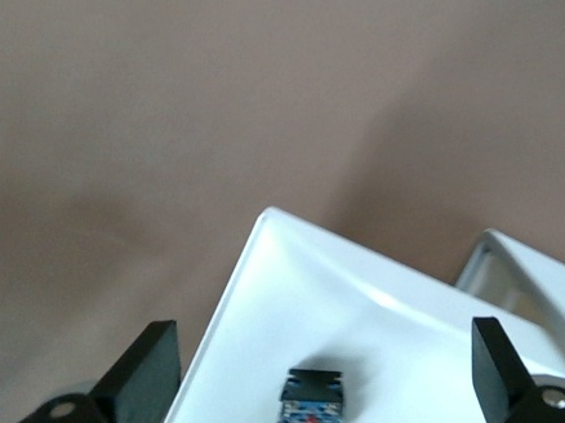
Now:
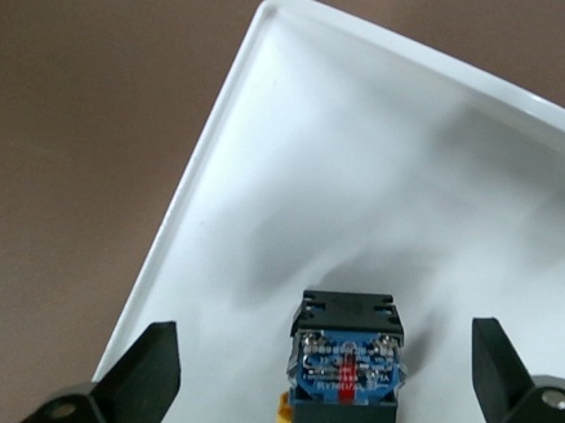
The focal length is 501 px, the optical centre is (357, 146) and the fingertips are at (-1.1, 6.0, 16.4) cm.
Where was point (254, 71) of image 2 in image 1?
[257, 251]
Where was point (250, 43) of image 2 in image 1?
[257, 234]
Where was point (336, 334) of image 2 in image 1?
[304, 403]
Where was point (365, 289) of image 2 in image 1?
[326, 368]
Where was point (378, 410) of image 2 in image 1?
out of view
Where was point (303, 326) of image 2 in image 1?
[286, 399]
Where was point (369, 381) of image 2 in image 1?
out of view
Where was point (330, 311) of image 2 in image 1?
[302, 385]
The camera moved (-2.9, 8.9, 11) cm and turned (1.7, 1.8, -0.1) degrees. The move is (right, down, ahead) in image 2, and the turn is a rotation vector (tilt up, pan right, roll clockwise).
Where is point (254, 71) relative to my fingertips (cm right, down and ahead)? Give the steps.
Match in image 1: (257, 251)
Lens distortion: small
With the camera's turn undone = (257, 251) rotated by (-1.7, -1.8, 0.1) degrees = (240, 267)
Shift in y = 267 − 71 = 196 px
Pixels from centre = 267 − 146 = 121 px
Depth = (focal length × move down − pixels from centre × move ahead) / shift = (501 × 8.9 − 121 × 11) / 196 = (4458.9 − 1331) / 196 = 3127.9 / 196 = 16.0 cm
Right of the camera = (x − centre x) × depth / focal length = (254 − 357) × 16.0 / 501 = -3.3 cm
Down from the camera = (y − centre y) × depth / focal length = (71 − 146) × 16.0 / 501 = -2.4 cm
From the fingertips = (right, down, depth) − fingertips = (-3.3, -2.4, 16.0) − (-1.1, 6.0, 16.4) = (-2.2, -8.4, -0.4) cm
Between the fingers? no
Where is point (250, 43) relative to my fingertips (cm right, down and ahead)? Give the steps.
Match in image 1: (257, 234)
Lens distortion: small
With the camera's turn undone = (257, 234) rotated by (-1.7, -1.8, 0.1) degrees = (240, 250)
Shift in y = 250 − 43 = 207 px
Pixels from centre = 250 − 146 = 104 px
Depth = (focal length × move down − pixels from centre × move ahead) / shift = (501 × 8.9 − 104 × 11) / 207 = (4458.9 − 1144) / 207 = 3314.9 / 207 = 16.0 cm
Right of the camera = (x − centre x) × depth / focal length = (250 − 357) × 16.0 / 501 = -3.4 cm
Down from the camera = (y − centre y) × depth / focal length = (43 − 146) × 16.0 / 501 = -3.3 cm
From the fingertips = (right, down, depth) − fingertips = (-3.4, -3.3, 16.0) − (-1.1, 6.0, 16.4) = (-2.3, -9.3, -0.4) cm
Between the fingers? no
